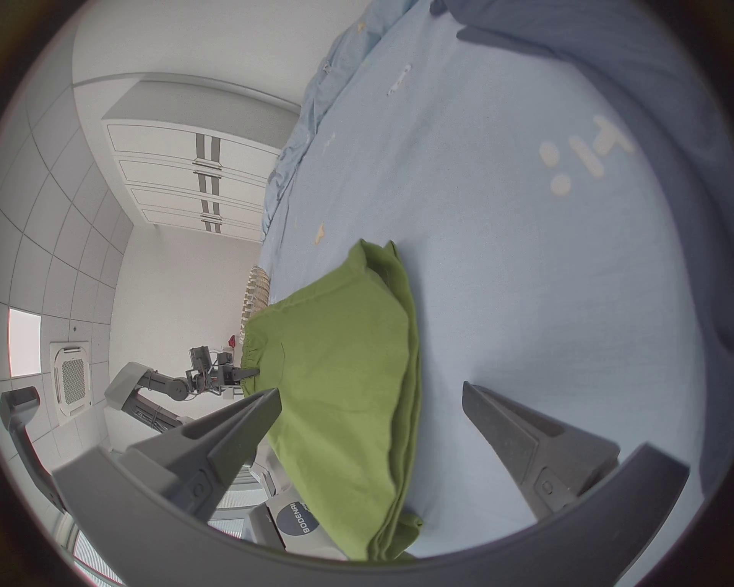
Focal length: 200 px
- What's nearer the camera in this picture, the surface at (244, 260) or the surface at (421, 208)?
- the surface at (421, 208)
- Depth of the surface at (526, 188) from the viewer in inches?
- about 2.8 inches
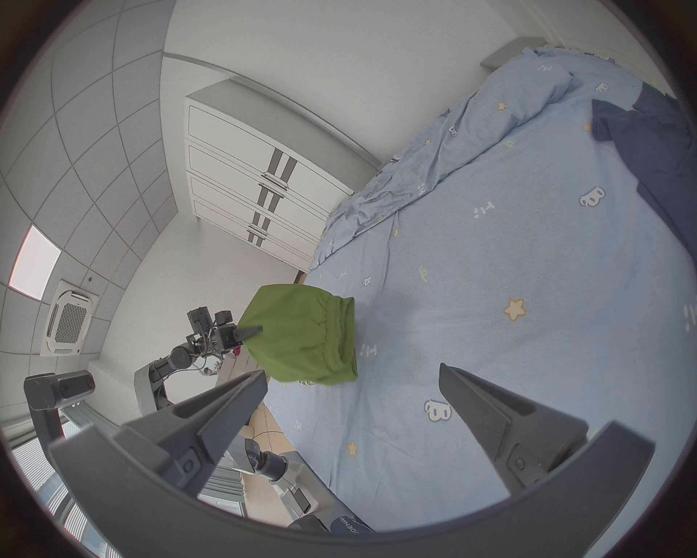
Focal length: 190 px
- What's nearer the camera in this picture, the surface at (436, 356) or the surface at (495, 158)?
- the surface at (436, 356)
- Depth of the surface at (398, 144) from the viewer in inches?
- about 52.1 inches
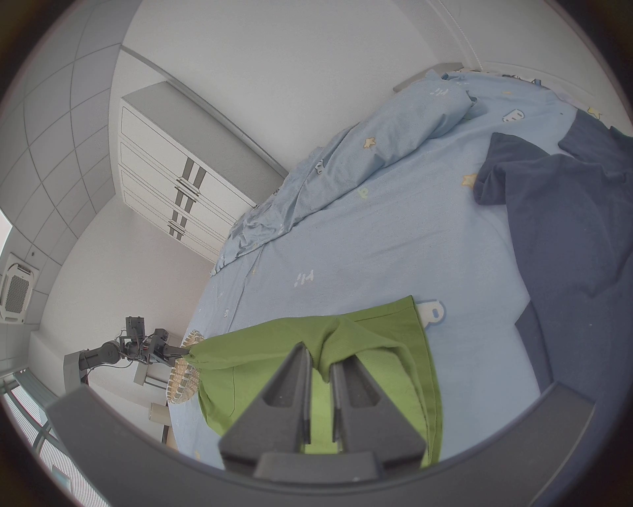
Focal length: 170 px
- What's nearer the camera in this picture, the surface at (216, 191) or the surface at (346, 298)?
- the surface at (346, 298)
- Depth of the surface at (258, 201) from the viewer in inches?
- about 50.4 inches
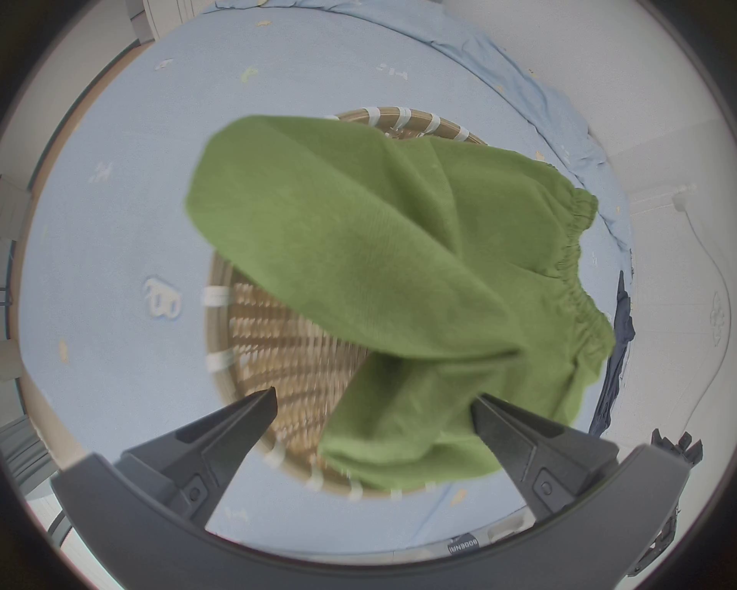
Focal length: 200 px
- What's nearer the camera in this picture, the surface at (232, 422) or the surface at (435, 130)?
- the surface at (232, 422)
- Depth of the surface at (233, 425) from the viewer in inches?
- about 2.1 inches
